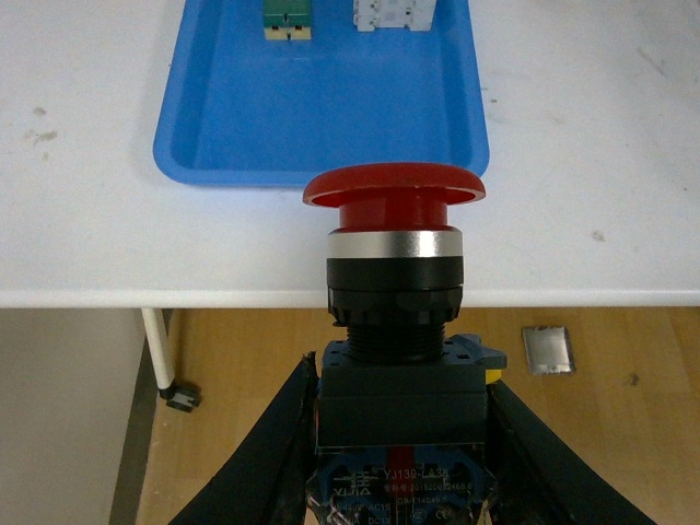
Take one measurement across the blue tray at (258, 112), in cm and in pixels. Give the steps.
Actual size ≈ 26.4 cm
Opposite edges: (165, 93), (480, 93)
Size in pixels = 480 - 165 = 315 px
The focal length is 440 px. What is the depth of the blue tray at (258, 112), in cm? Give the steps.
Depth = focal length * actual size / size in pixels = 440 * 26.4 / 315 = 36.9 cm
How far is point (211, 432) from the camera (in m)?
0.998
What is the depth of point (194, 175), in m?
0.335
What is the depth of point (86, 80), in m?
0.401
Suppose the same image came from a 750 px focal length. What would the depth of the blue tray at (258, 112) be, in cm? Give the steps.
Depth = focal length * actual size / size in pixels = 750 * 26.4 / 315 = 62.9 cm
